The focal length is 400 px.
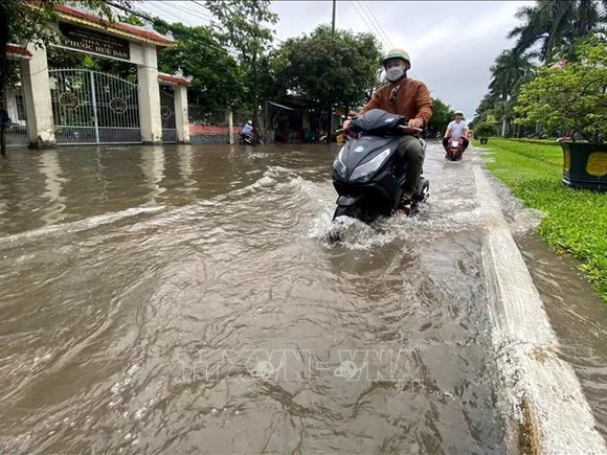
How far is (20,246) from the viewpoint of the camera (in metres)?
2.50

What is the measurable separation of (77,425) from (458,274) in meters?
2.44

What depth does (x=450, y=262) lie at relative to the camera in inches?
123

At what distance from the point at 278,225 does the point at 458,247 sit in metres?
1.68

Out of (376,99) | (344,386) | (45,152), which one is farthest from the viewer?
(45,152)

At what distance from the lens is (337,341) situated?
6.41 feet

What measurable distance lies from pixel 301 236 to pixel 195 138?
16.2m

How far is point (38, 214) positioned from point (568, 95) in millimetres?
6640

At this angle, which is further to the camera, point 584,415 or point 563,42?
point 563,42

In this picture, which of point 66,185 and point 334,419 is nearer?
point 334,419

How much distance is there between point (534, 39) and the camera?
35639mm

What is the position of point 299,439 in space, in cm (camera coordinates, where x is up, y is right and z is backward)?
(-72, -1, -137)

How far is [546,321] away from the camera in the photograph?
7.03 ft

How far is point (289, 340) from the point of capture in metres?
1.93

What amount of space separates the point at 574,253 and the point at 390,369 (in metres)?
2.32

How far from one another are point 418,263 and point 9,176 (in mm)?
3031

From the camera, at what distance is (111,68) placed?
58.1 ft

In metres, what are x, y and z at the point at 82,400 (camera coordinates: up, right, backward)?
(-0.62, -0.79, -1.43)

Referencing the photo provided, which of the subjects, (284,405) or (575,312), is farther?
(575,312)

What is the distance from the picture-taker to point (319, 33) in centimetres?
2422

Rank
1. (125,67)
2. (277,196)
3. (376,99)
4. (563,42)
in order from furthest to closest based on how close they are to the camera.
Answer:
(563,42) → (125,67) → (277,196) → (376,99)

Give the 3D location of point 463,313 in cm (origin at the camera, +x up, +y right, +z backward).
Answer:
(-49, 91, -230)

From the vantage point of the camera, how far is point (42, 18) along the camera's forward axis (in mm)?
7571
